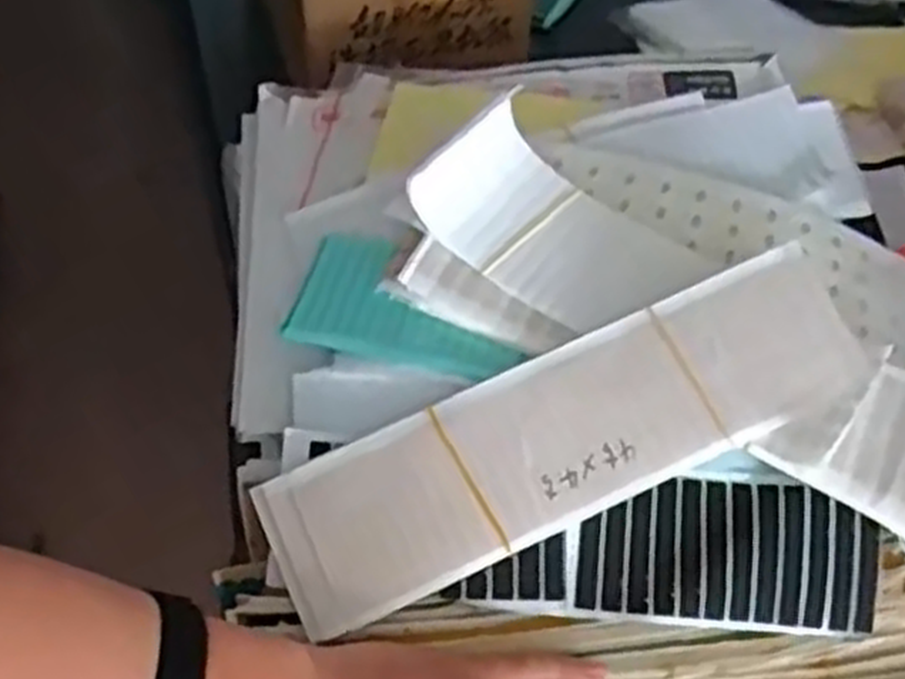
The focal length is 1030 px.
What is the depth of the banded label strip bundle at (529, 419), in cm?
49.8
